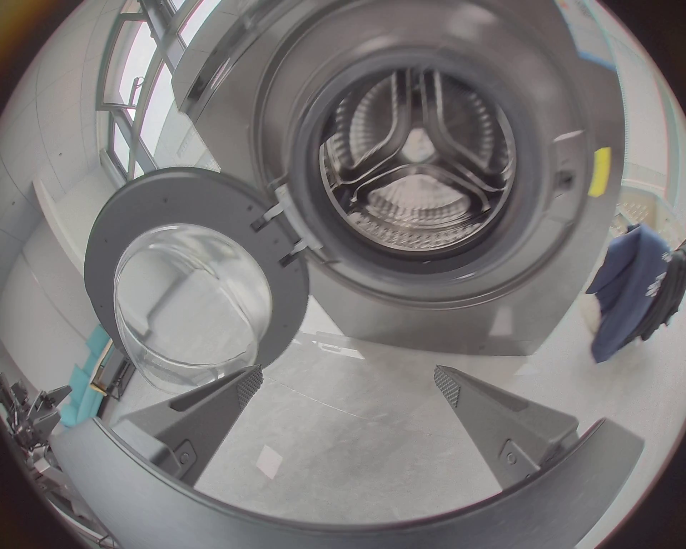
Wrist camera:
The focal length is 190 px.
Query: How far is the drum at pixel 418,165 from me, looking through this camera in meters?
Result: 0.416 m.
Query: How far is the surface at 389,425 from me, looking through this camera in meters?
Result: 0.400 m.
Query: How far is the surface at 504,358 from me, looking through this camera in meters?
Result: 0.379 m.
Query: How far is the surface at 194,231 from me, looking through this camera in meters?
Result: 0.228 m.
Query: How far is the surface at 249,174 from me, looking through this camera in meters?
Result: 0.270 m.
Query: How far is the surface at 289,197 from me, looking through this camera in meters?
Result: 0.286 m.
Query: distance from camera to the surface at 324,255 in meters?
Result: 0.367 m.
Query: Camera distance of the surface at 185,172 in meters?
Result: 0.195 m.
